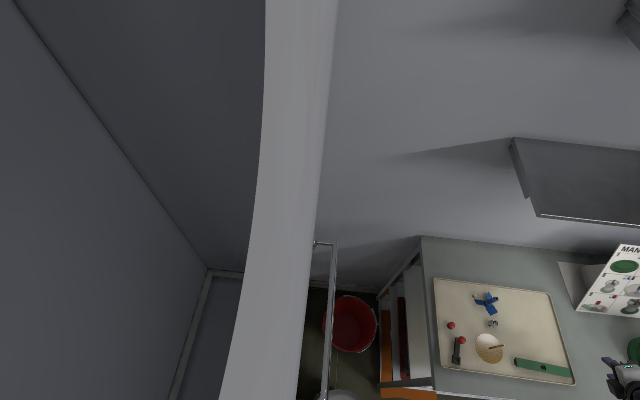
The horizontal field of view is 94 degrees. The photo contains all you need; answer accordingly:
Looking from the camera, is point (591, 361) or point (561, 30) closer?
point (561, 30)

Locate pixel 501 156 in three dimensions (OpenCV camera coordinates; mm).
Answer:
(499, -120, 826)

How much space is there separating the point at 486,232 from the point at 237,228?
3.421 ft

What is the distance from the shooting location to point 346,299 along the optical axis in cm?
168.9

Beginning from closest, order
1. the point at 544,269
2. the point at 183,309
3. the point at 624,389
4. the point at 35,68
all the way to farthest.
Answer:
the point at 35,68
the point at 624,389
the point at 544,269
the point at 183,309

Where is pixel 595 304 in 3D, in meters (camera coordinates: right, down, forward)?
(0.995, 0.377, 1.085)

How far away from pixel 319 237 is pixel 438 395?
1170 mm

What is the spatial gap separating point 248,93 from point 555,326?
1.28 m

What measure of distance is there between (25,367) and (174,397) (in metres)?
1.06

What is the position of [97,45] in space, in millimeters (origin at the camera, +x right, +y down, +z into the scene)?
(-486, -338, 657)

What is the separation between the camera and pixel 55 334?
30.80 inches

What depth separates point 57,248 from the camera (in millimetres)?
759

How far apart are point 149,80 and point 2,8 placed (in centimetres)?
25.9

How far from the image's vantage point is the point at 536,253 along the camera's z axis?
1227 millimetres

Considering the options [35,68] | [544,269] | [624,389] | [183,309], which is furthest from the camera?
[183,309]

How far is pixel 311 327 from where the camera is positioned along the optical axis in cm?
181.5

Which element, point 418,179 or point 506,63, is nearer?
point 506,63

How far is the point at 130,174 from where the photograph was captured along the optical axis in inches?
39.97

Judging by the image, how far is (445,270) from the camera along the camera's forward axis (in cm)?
116.2

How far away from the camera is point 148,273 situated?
119.8 centimetres

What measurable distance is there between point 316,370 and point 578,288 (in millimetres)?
1305

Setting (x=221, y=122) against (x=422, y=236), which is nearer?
(x=221, y=122)

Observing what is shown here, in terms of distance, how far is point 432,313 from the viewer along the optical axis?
1.07m
